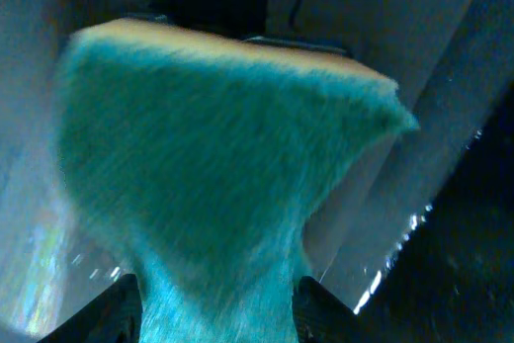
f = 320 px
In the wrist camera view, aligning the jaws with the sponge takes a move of 0 in right and 2 in up.
